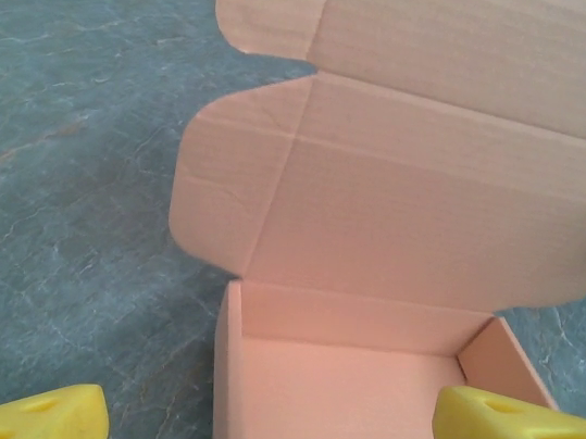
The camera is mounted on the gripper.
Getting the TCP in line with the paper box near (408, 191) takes 0.054 m right and 0.019 m up.
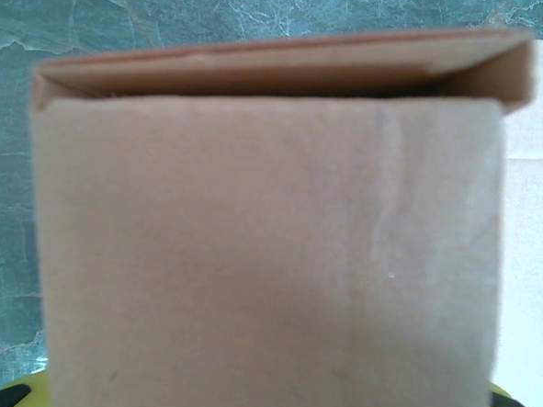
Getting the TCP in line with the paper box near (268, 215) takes 0.002 m right and 0.052 m up.
